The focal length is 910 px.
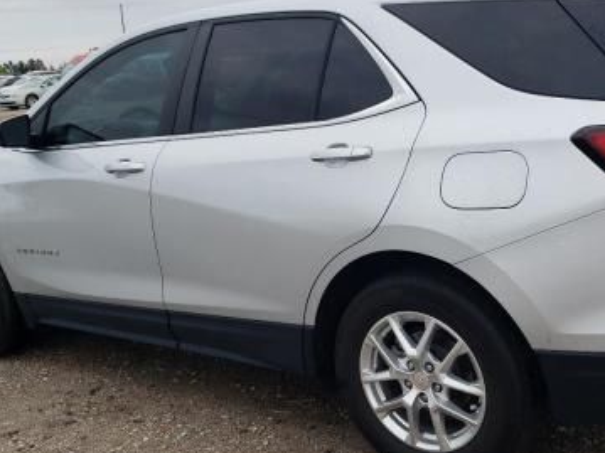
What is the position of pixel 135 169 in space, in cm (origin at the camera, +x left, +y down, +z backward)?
(71, -24, -389)

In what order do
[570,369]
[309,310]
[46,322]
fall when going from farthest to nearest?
[46,322] → [309,310] → [570,369]

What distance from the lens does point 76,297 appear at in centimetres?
431

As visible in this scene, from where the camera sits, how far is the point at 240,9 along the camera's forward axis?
3.84 metres

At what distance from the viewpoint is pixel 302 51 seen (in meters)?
3.55

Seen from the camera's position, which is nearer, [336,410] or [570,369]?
[570,369]

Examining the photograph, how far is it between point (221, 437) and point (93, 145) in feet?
4.72

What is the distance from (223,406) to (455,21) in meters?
2.02

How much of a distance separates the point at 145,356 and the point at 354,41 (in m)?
2.28

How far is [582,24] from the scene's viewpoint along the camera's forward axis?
2912 millimetres

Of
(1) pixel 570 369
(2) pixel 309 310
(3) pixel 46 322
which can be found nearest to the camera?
(1) pixel 570 369

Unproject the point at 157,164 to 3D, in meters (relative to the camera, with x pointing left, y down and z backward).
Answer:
(0.61, -0.26, -3.82)

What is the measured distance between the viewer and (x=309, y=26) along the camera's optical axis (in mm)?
3555

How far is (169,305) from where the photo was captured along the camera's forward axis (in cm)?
389

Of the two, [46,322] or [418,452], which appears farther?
[46,322]

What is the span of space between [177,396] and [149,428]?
354 millimetres

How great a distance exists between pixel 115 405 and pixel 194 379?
430 millimetres

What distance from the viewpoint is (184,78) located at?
12.8ft

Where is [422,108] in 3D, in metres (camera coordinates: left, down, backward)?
(-0.41, -0.40, -3.11)

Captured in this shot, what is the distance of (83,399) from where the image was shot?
432cm

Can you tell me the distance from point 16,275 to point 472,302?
101 inches

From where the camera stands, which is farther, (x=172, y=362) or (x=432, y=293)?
(x=172, y=362)

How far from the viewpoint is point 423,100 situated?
3.12 metres
